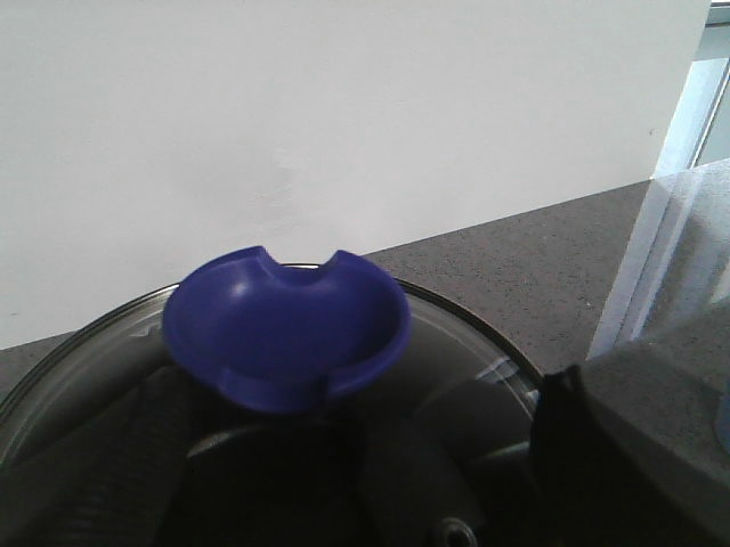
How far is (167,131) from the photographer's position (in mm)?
375

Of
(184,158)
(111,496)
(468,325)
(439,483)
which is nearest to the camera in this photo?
(111,496)

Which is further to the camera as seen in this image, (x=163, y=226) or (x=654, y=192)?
(x=654, y=192)

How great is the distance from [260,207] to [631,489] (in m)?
0.386

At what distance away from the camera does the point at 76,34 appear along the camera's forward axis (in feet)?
1.067

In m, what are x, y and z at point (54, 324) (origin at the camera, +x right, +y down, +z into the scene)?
(-0.220, 0.052, 0.401)

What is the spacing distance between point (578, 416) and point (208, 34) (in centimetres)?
34.4

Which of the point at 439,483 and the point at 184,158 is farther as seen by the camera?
the point at 184,158

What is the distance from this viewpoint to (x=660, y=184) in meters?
0.669

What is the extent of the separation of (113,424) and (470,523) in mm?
90

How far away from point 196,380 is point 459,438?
89mm

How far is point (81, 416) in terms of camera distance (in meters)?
0.182

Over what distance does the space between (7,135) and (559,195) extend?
1.673 ft

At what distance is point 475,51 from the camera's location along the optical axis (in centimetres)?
47.2

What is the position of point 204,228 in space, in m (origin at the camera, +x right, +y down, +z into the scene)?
(-0.121, -0.017, 0.424)

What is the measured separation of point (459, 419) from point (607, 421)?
9.8 centimetres

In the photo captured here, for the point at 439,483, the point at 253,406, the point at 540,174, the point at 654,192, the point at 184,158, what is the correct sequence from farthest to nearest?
1. the point at 654,192
2. the point at 540,174
3. the point at 184,158
4. the point at 439,483
5. the point at 253,406

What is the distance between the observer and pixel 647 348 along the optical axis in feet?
1.424

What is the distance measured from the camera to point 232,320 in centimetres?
15.0

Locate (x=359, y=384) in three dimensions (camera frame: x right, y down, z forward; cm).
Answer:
(-0.1, 2.9, 12.0)

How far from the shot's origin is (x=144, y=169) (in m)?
0.380

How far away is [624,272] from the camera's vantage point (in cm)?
51.3

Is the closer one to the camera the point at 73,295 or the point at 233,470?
the point at 233,470
